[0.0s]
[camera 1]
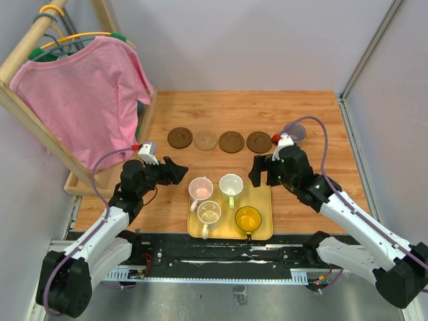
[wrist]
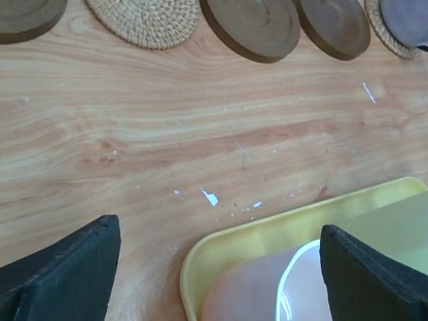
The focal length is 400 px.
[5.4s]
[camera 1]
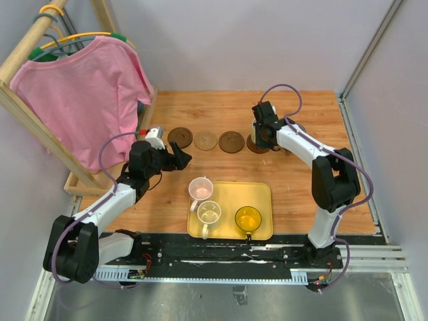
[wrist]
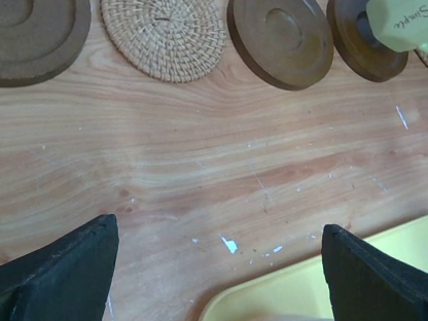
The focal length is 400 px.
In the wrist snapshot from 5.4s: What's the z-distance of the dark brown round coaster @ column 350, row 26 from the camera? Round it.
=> 40 centimeters
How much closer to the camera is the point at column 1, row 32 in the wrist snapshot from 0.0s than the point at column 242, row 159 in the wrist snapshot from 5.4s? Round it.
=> 6 centimeters
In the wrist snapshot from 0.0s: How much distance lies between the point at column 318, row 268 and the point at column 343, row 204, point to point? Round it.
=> 13 centimeters
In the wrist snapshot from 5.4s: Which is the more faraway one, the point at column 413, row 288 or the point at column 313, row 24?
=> the point at column 313, row 24
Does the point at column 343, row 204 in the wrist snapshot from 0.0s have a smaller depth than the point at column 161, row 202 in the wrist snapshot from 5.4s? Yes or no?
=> no
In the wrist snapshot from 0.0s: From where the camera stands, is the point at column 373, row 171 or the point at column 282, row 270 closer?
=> the point at column 282, row 270
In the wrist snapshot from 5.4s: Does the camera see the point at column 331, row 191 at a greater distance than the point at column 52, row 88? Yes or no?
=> yes
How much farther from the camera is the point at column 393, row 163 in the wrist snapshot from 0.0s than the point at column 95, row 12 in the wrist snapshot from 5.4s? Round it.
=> 14 centimeters
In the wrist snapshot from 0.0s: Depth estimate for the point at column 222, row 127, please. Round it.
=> 33 centimeters
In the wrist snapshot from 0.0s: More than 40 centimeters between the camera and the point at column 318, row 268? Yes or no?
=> no
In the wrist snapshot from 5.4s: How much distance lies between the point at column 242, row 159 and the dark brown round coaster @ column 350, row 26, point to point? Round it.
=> 20 centimeters
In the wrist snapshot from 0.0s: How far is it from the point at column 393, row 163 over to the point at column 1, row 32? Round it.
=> 38 centimeters
